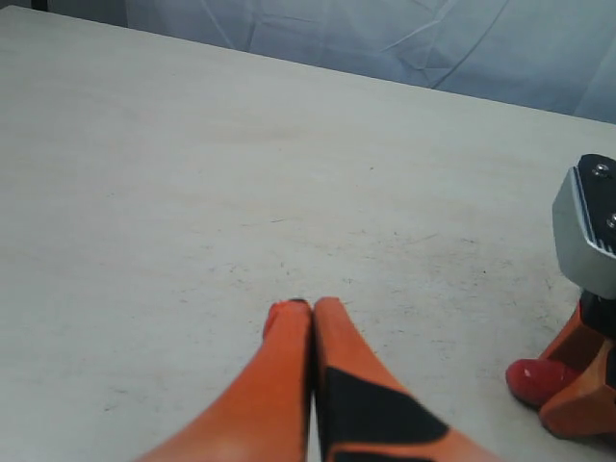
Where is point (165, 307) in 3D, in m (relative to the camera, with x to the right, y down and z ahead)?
(-0.090, 0.062, 0.300)

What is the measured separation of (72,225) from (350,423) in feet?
1.069

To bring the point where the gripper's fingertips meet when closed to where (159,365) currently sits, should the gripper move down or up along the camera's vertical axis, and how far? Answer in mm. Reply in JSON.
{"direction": "down", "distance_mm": 56}

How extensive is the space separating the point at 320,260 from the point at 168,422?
0.156 metres

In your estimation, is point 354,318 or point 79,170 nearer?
point 354,318

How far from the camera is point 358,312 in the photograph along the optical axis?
0.326m

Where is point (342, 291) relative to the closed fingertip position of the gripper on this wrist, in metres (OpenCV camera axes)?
(0.024, 0.027, 0.218)

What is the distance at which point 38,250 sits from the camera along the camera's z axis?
1.045 ft

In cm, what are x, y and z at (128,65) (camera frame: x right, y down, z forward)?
(-20.7, -16.6, 55.3)

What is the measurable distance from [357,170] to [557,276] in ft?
0.641

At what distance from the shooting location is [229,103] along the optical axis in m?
0.525

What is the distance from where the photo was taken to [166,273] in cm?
32.2

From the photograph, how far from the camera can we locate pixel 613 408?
0.780 ft

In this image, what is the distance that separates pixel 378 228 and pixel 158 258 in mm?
179

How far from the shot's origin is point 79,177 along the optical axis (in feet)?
1.256

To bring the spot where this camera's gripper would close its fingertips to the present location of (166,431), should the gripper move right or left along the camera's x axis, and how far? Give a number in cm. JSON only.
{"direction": "left", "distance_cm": 7.3}

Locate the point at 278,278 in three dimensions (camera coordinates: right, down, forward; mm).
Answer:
(-20, 49, 336)

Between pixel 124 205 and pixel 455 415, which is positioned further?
pixel 124 205

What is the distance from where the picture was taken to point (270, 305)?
12.43 inches

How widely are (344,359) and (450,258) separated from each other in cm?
32.0

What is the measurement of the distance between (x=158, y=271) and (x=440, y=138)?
0.364 m

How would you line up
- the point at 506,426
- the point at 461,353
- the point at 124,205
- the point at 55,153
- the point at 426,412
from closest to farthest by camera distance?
1. the point at 426,412
2. the point at 506,426
3. the point at 461,353
4. the point at 124,205
5. the point at 55,153

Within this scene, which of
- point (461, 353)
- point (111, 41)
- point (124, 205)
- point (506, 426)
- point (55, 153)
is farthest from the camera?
point (111, 41)

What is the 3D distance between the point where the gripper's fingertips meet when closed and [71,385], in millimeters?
193

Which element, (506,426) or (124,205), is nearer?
(506,426)

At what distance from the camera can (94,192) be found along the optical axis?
0.373 m

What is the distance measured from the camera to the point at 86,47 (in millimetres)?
570
